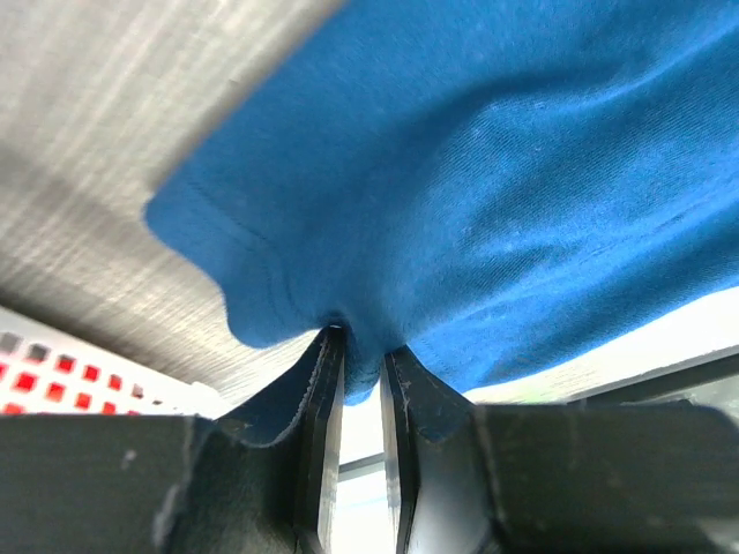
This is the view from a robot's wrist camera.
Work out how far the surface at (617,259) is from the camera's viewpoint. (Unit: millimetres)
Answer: Roughly 168 mm.
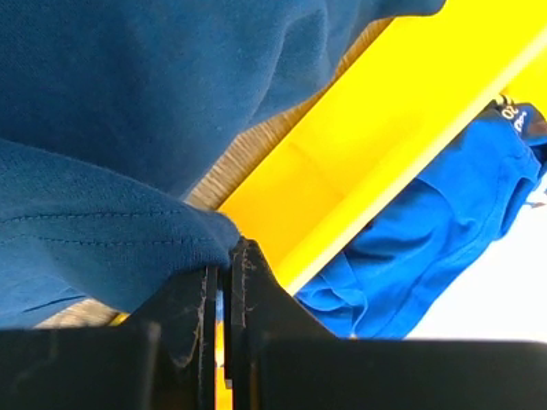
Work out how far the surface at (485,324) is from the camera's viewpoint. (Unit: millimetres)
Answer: Roughly 472 mm.
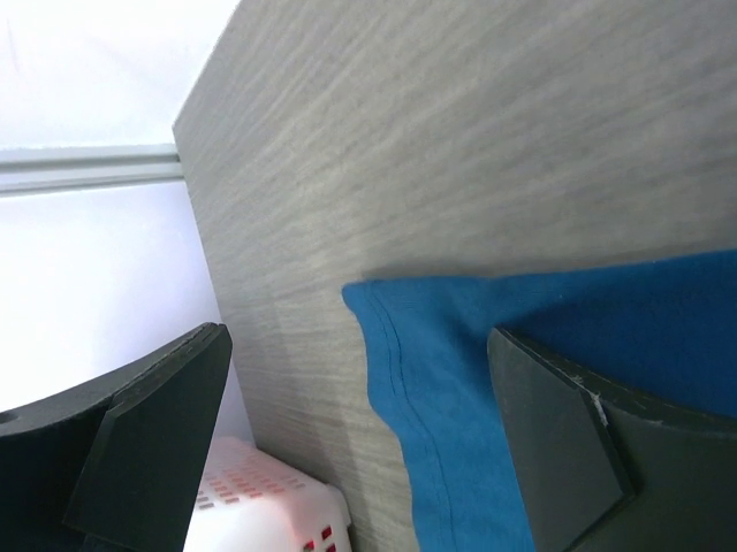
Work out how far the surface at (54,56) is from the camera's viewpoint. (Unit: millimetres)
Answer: Roughly 259 mm.
